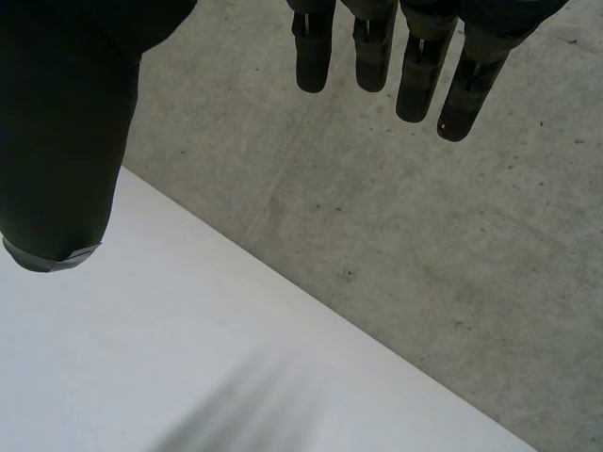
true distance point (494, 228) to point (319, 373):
36 centimetres
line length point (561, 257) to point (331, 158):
40 centimetres
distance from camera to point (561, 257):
57 centimetres
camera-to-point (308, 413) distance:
40 centimetres
